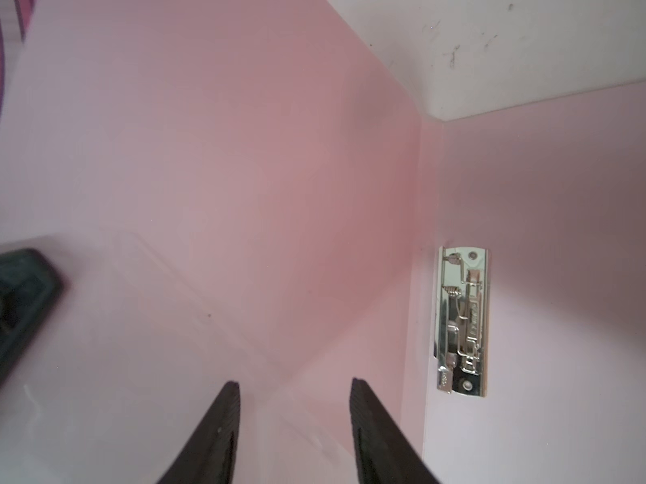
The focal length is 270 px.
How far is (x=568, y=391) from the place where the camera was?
142mm

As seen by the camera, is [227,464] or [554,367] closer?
[227,464]

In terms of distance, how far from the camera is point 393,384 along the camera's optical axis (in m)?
0.161

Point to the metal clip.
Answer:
[462, 323]

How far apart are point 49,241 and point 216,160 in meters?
0.052

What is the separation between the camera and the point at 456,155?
0.165 metres

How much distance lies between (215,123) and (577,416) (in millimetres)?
207

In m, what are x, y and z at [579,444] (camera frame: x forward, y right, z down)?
(0.152, 0.127, 0.095)

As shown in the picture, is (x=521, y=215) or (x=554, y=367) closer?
(x=554, y=367)

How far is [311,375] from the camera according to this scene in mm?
123

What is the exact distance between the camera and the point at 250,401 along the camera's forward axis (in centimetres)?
10.2

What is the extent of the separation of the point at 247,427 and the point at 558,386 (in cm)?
14.5

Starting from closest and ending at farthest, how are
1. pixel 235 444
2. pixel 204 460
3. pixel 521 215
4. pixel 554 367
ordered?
1. pixel 204 460
2. pixel 235 444
3. pixel 554 367
4. pixel 521 215

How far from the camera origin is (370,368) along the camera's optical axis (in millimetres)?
149

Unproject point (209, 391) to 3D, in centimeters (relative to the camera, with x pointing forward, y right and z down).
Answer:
(9.0, -4.0, 4.9)

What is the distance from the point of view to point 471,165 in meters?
0.162

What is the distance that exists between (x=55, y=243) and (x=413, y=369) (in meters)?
0.172

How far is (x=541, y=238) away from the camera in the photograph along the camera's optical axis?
0.159 metres
